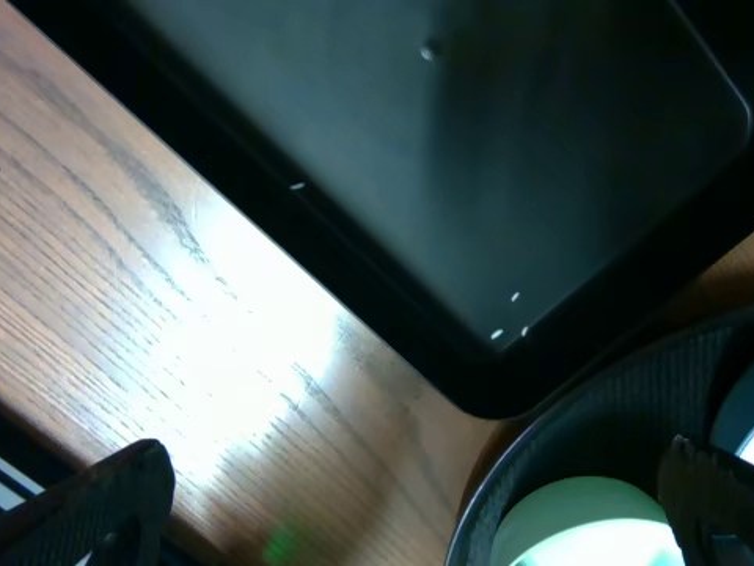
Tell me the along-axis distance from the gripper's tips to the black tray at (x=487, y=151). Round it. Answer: Close to 16 cm.
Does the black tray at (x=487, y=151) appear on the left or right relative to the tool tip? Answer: Hmm, right.
